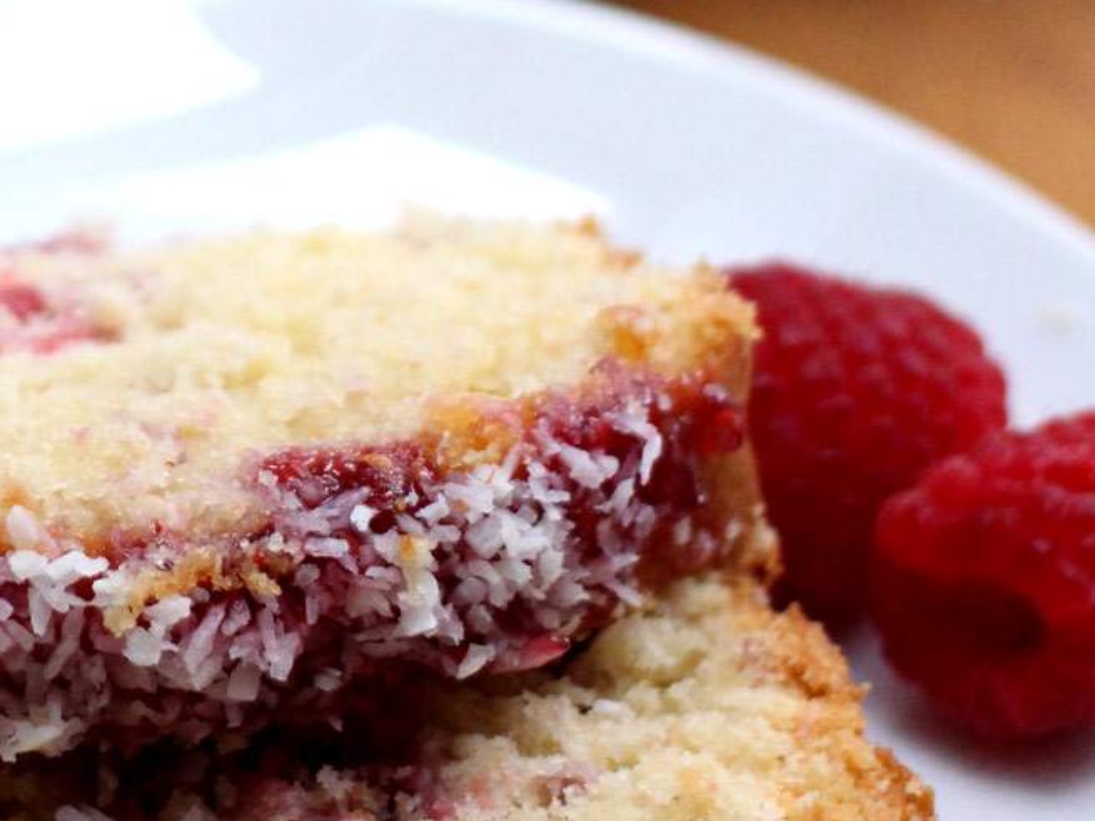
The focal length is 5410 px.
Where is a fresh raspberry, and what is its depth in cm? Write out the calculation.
Location: (855, 416)
Endpoints: (823, 623), (877, 289)
Span in the image = √((877 - 823)² + (623 - 289)²) = 338 px
Physical span ≈ 2.4 cm
Depth = focal length · physical span / span in the image = 5410 · 2.4 / 338 = 38.4 cm
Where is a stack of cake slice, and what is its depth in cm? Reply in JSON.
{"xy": [137, 766], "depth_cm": 35.3}
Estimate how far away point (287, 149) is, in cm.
42.8
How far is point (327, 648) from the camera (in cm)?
34.5
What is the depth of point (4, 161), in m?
0.428
